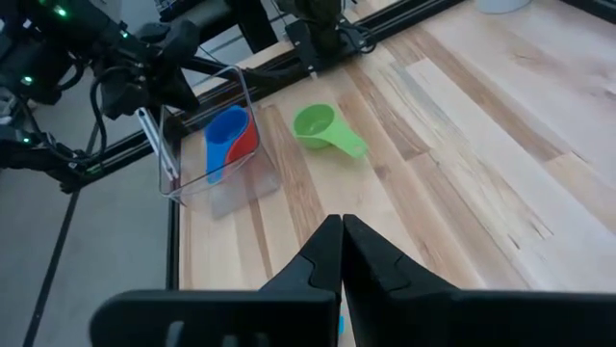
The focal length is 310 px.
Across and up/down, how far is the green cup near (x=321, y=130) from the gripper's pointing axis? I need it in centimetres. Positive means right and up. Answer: (0.4, -5.2)
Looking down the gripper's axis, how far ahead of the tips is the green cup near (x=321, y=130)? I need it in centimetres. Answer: 39.8
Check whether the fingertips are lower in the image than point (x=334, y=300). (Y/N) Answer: N
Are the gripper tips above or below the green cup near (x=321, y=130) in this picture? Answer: below
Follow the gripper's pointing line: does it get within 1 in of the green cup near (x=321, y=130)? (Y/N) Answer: N
